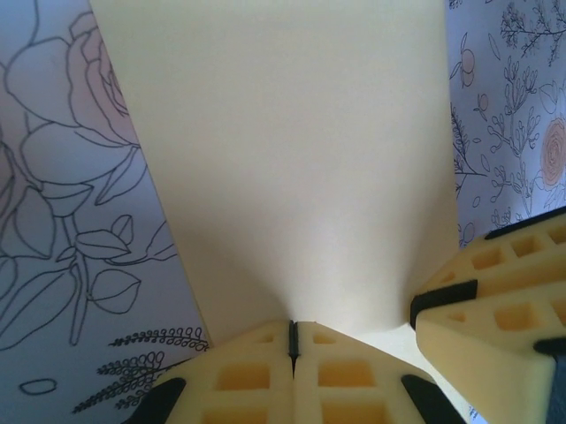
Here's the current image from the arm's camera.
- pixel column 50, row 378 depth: 63 mm.
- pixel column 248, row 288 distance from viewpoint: 86 mm.
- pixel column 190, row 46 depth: 71 mm.
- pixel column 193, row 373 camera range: 65 mm.
